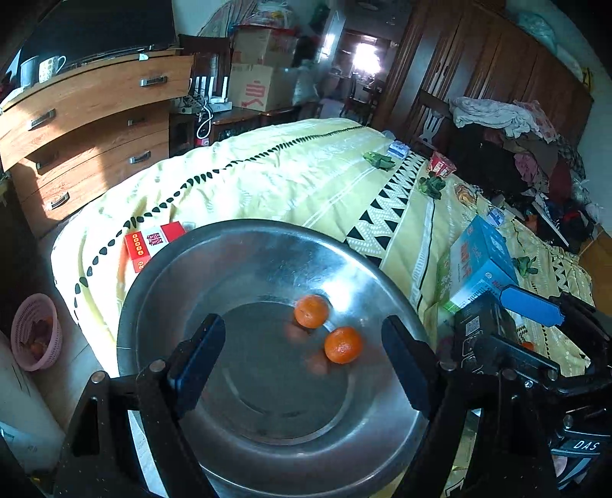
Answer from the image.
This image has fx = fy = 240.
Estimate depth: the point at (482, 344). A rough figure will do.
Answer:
About 9 inches.
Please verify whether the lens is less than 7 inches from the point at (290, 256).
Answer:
Nope.
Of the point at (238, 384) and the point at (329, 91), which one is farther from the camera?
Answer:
The point at (329, 91).
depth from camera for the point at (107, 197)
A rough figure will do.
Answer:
About 12 inches.
